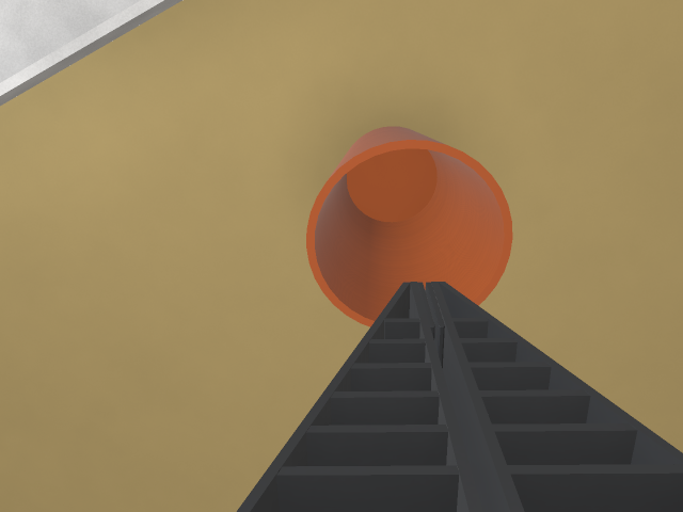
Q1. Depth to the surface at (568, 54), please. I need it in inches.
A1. 10.9 in.

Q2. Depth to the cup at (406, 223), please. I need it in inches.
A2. 11.8 in.

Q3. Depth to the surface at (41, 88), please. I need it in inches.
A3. 11.2 in.

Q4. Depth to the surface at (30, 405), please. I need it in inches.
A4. 13.9 in.

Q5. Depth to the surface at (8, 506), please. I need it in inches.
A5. 15.1 in.

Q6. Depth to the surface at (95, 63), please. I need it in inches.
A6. 11.0 in.

